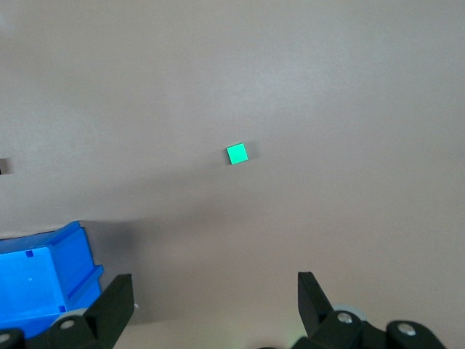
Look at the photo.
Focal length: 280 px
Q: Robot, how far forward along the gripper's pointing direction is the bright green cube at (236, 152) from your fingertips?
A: Still 16.7 in.
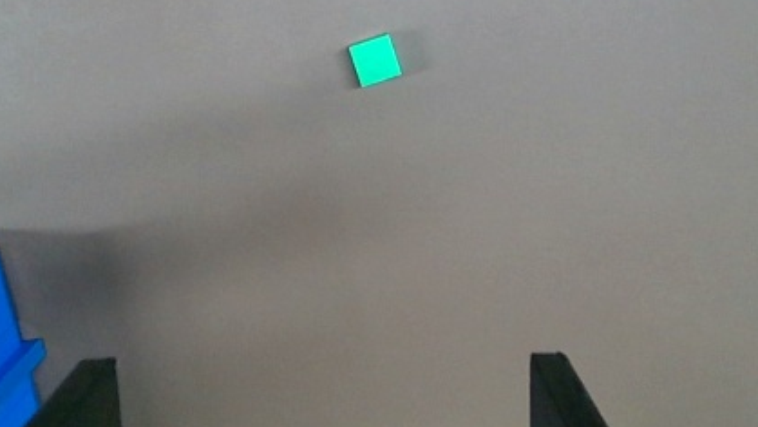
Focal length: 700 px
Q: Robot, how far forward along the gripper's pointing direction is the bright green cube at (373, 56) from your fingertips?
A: Still 16.8 in.
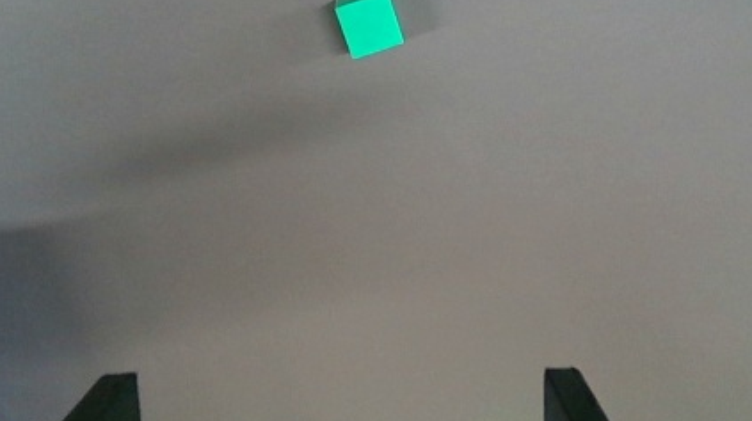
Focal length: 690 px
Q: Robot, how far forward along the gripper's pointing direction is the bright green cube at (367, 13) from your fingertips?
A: Still 11.0 in.
